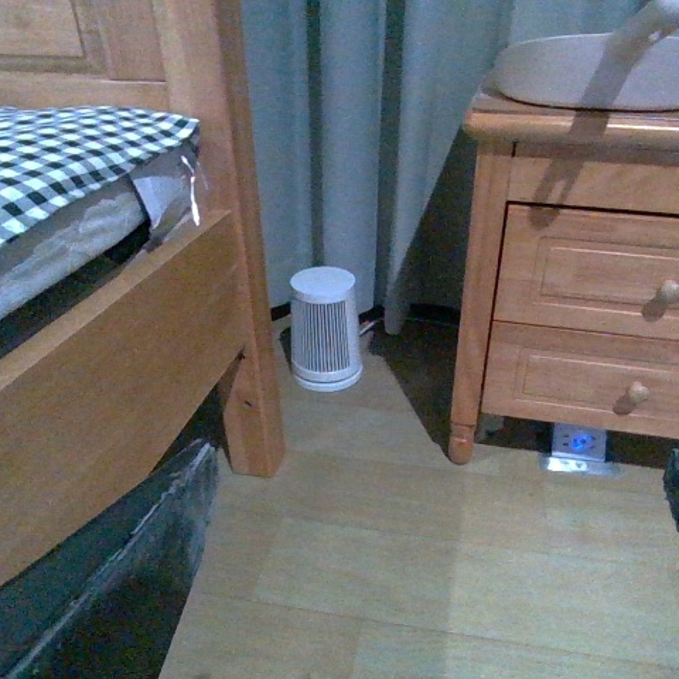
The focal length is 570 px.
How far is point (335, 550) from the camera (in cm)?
70.7
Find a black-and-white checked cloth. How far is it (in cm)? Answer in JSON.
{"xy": [12, 163], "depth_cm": 35.8}
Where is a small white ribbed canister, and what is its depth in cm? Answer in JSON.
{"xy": [326, 361], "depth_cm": 94.3}
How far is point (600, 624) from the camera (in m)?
0.628
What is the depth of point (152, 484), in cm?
8.6
